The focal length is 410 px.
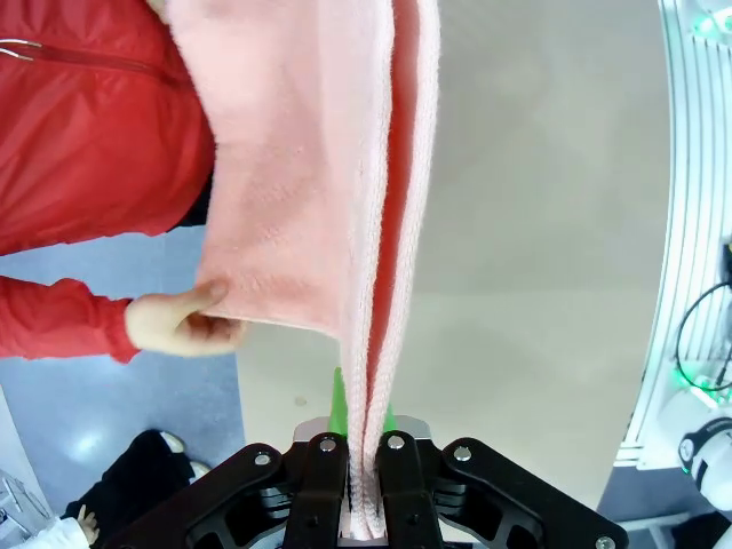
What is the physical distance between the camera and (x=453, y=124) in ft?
1.548

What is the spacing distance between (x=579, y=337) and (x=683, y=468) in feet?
1.232

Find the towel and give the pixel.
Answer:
(310, 170)

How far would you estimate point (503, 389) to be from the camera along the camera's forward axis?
0.534 meters

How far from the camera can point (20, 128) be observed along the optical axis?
0.829 ft

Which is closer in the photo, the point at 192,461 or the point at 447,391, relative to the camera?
the point at 447,391

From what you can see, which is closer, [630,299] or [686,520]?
[630,299]

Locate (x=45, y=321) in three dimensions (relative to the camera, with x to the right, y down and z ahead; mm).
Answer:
(-353, 45, 360)

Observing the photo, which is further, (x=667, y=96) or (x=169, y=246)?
(x=169, y=246)

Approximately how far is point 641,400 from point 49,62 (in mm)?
978

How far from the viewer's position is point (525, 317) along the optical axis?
50.7 cm

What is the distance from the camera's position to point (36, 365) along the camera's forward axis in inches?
78.61

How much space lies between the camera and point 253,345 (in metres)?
0.594

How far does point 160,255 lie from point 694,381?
1.838 meters

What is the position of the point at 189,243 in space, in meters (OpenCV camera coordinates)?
(-0.713, -0.154, 1.577)

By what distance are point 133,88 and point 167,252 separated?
1.386m

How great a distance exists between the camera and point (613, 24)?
0.394 m

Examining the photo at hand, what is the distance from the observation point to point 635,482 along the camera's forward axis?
1.534 meters
